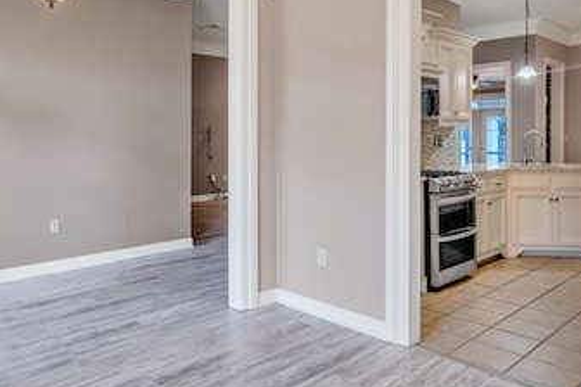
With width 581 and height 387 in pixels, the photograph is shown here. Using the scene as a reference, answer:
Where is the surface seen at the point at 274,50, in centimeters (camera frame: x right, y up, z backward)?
(-13, 107, -368)

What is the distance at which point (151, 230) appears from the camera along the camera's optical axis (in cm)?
534

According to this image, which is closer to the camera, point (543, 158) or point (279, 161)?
point (279, 161)

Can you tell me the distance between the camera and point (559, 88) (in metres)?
7.80

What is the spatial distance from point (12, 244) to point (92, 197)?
854 millimetres

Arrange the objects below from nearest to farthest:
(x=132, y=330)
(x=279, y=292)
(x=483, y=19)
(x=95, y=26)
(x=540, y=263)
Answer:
1. (x=132, y=330)
2. (x=279, y=292)
3. (x=95, y=26)
4. (x=540, y=263)
5. (x=483, y=19)

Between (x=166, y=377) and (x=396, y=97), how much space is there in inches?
80.9

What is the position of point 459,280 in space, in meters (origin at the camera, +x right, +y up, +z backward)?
(1.43, -0.73, -4.75)

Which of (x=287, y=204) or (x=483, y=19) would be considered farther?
(x=483, y=19)

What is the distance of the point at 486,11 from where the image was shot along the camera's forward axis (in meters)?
6.59

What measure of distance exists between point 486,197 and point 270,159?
2.59m

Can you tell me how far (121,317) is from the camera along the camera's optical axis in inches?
139

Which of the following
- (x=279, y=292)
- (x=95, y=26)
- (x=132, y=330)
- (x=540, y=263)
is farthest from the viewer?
(x=540, y=263)

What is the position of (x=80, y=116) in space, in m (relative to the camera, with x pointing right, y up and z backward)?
(-2.06, 0.75, -4.63)

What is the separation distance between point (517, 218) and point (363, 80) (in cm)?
329

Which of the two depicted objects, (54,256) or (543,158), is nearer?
(54,256)

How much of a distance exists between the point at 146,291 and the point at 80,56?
91.9 inches

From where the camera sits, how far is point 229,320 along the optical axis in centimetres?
355

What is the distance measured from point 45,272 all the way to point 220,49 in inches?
248

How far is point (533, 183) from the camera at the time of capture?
5.76 metres

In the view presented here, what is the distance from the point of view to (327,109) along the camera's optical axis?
3.48 metres

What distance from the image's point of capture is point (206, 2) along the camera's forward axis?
6.62 m

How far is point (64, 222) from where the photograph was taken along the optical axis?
459cm
